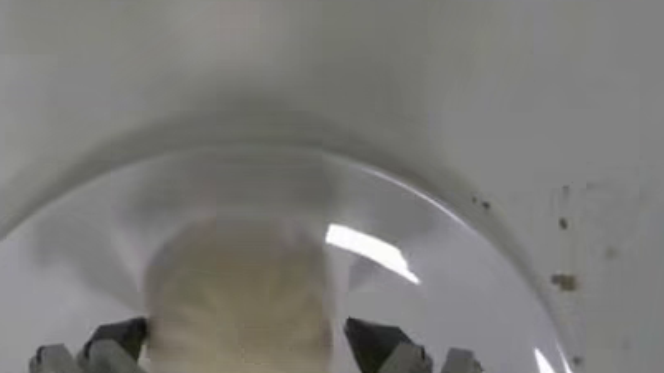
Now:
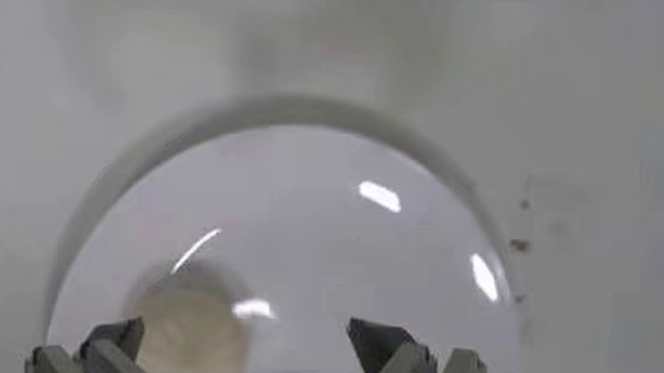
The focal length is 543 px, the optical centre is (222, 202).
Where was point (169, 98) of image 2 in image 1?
[35, 128]
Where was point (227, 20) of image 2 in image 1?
[110, 9]
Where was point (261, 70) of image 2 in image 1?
[168, 74]
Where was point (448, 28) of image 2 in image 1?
out of view
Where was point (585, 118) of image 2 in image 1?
[626, 95]
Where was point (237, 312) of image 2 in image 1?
out of view
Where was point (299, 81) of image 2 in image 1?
[225, 85]
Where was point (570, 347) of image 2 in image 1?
out of view
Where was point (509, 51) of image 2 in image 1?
[512, 16]
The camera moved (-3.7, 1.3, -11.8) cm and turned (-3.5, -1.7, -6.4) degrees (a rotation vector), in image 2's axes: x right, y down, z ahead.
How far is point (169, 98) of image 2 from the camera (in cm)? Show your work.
Match in image 1: (35, 128)
Lens distortion: small
Without the rotation = (35, 128) rotated by (3.5, 1.7, 6.4) degrees = (62, 75)
Disparity in x = 62 - 169 = -107 px
Pixels from centre = 62 - 222 = -160 px
Depth = (focal length · move right - pixels from centre · move ahead) / disparity = (543 · (-3.7) - (-160) · (-11.8)) / (-107) = (-2009.1 - 1888) / (-107) = -3897.1 / (-107) = 36.4 cm
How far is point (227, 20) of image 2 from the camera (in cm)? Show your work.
Match in image 1: (110, 9)
Lens distortion: small
Without the rotation = (110, 9) rotated by (3.5, 1.7, 6.4) degrees = (149, -39)
Disparity in x = 149 - 227 = -78 px
Pixels from centre = 149 - 222 = -73 px
Depth = (focal length · move right - pixels from centre · move ahead) / disparity = (543 · (-3.7) - (-73) · (-11.8)) / (-78) = (-2009.1 - 861.4) / (-78) = -2870.5 / (-78) = 36.8 cm
